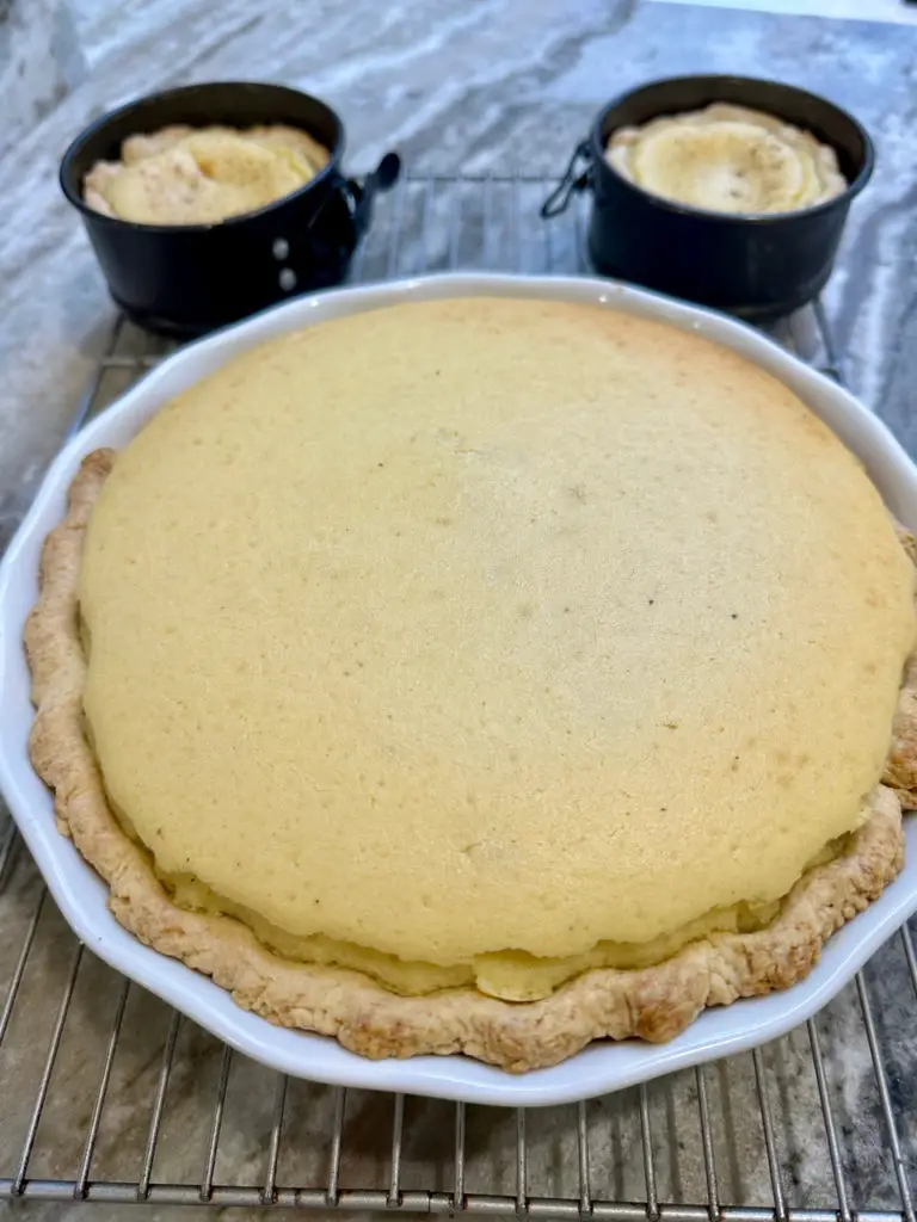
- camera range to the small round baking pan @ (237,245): 53.6 centimetres
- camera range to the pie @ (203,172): 57.7 centimetres
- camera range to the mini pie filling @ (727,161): 57.8 centimetres
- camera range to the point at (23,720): 44.0 centimetres
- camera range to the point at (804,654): 42.5 centimetres
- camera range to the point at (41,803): 42.4 centimetres
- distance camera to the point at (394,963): 39.8 centimetres
